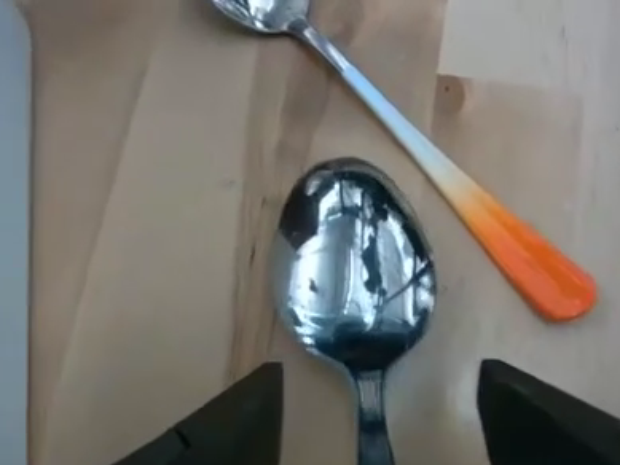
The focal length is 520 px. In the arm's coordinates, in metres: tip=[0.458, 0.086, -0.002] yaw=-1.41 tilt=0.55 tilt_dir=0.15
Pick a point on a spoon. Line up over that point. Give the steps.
Spoon: pixel (354, 285)
Going straight down, the gripper lands at: (383, 381)
Error right in the picture ≈ -0.006 m
Error up in the picture ≈ 0.019 m
Picture right, in the arm's axes = (cos(yaw), sin(yaw)) = (cos(-1.41), sin(-1.41)) = (0.160, -0.987)
Picture up, in the arm's axes = (-sin(yaw), cos(yaw)) = (0.987, 0.160)
Move = error right * picture right + error up * picture up = -0.006 * (0.160, -0.987) + 0.019 * (0.987, 0.160) = (0.018, 0.009) m
Goal = tip + move = (0.458, 0.086) + (0.018, 0.009) = (0.476, 0.095) m
Distance to move = sqrt(0.018^2 + 0.009^2) = 0.02012 m
Lined up already (within 0.02 m)? 0.02012 >= 0.02, so no
